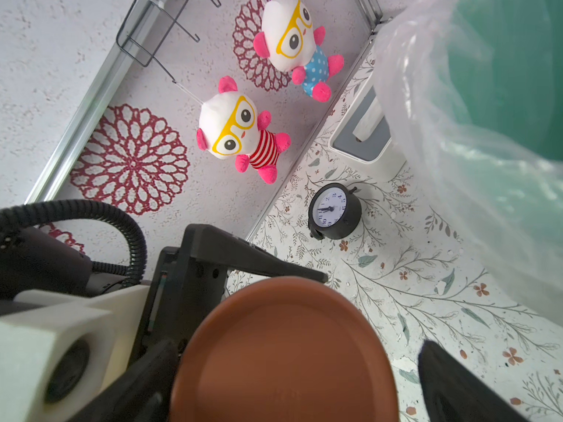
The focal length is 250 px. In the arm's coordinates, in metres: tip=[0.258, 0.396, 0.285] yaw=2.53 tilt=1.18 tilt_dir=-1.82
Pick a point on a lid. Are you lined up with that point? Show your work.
Lid: pixel (284, 363)
Where the gripper would land if it went straight down: (300, 356)
Error right in the image ~ 0.004 m
Error up in the image ~ -0.004 m
Image right, in the arm's axes = (cos(yaw), sin(yaw)) = (cos(2.53), sin(2.53)) = (-0.819, 0.574)
Image up, in the arm's axes = (-sin(yaw), cos(yaw)) = (-0.574, -0.819)
Move = error right * image right + error up * image up = 0.004 * (-0.819, 0.574) + (-0.004) * (-0.574, -0.819) = (-0.001, 0.006) m
Target = tip + move = (0.258, 0.396) + (-0.001, 0.006) = (0.257, 0.402) m
Length of the move = sqrt((-0.001)**2 + 0.006**2) = 0.006 m
Lined up (within 0.02 m)? 0.006 < 0.02, so yes
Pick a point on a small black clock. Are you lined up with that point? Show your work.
Small black clock: pixel (334, 212)
Where the gripper would land if it went straight down: (300, 356)
Error right in the image ~ -0.113 m, ignoring height (the point only appears right of the landing spot because of the viewpoint)
Error up in the image ~ 0.226 m
Image right, in the arm's axes = (cos(yaw), sin(yaw)) = (cos(2.53), sin(2.53)) = (-0.819, 0.574)
Image up, in the arm's axes = (-sin(yaw), cos(yaw)) = (-0.574, -0.819)
Move = error right * image right + error up * image up = -0.113 * (-0.819, 0.574) + 0.226 * (-0.574, -0.819) = (-0.037, -0.250) m
Target = tip + move = (0.258, 0.396) + (-0.037, -0.250) = (0.221, 0.146) m
Length of the move = sqrt((-0.037)**2 + (-0.250)**2) = 0.253 m
Lined up (within 0.02 m)? 0.253 >= 0.02, so no
